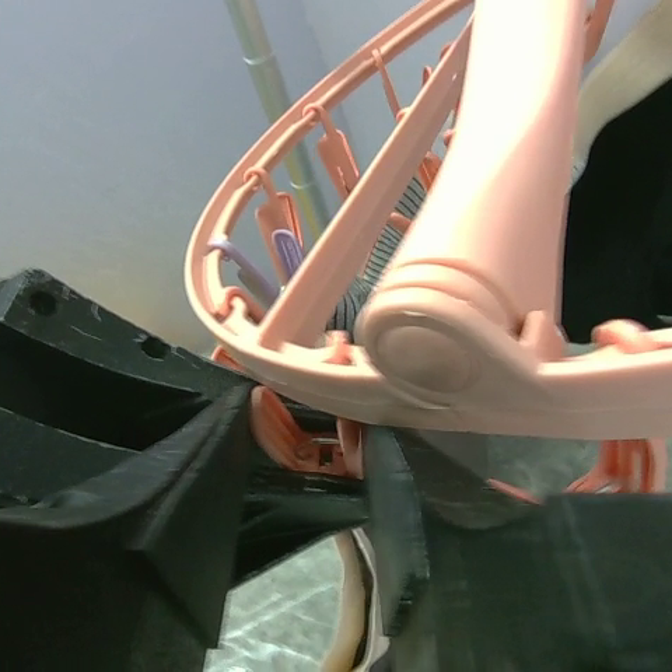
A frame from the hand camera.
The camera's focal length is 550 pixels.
- the black garment at [640, 265] lateral displacement (cm; count right as positive): 23.4
- gripper advance to level with the black garment at [640, 265] (cm): 21.5
